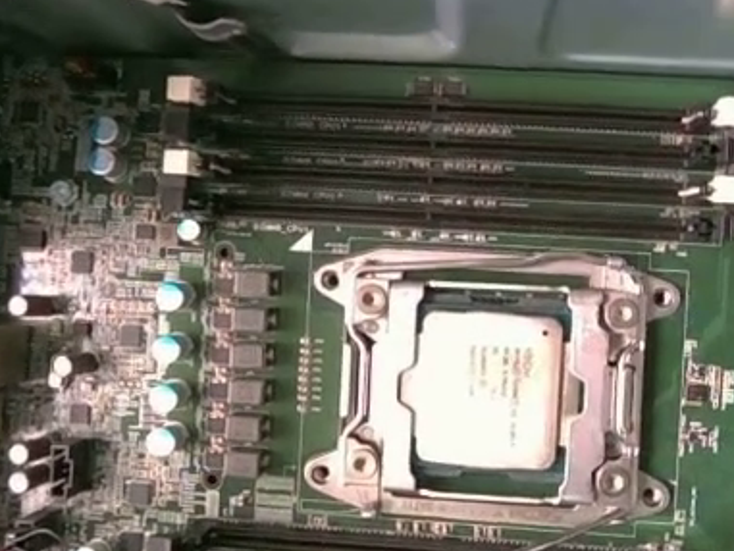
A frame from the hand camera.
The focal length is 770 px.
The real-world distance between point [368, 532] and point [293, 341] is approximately 2.3 inches.
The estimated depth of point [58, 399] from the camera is 9.2 inches.
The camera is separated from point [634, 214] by 8.2 inches.
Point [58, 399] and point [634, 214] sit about 6.9 inches from each other.
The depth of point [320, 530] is 8.7 inches.
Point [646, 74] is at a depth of 8.3 inches.
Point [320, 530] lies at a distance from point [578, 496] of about 2.9 inches.
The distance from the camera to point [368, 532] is 8.6 inches.
